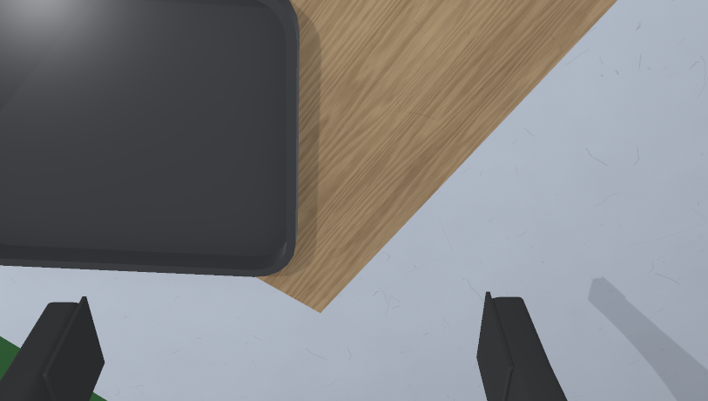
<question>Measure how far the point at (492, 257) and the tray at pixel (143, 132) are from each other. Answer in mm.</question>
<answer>The distance is about 251 mm.</answer>
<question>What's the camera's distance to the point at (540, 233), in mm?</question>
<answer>Its depth is about 449 mm.</answer>
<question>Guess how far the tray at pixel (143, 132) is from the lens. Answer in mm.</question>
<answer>Looks like 407 mm.</answer>
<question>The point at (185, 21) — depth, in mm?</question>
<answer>It's about 370 mm away.</answer>
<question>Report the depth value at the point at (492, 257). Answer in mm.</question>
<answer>The camera is 460 mm from the point at (492, 257).</answer>
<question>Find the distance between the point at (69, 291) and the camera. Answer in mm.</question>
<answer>Its depth is about 479 mm.</answer>
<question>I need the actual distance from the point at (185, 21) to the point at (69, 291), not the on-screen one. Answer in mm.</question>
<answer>Estimated: 232 mm.</answer>
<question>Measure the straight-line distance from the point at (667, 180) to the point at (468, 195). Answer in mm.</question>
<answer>It's about 131 mm.</answer>
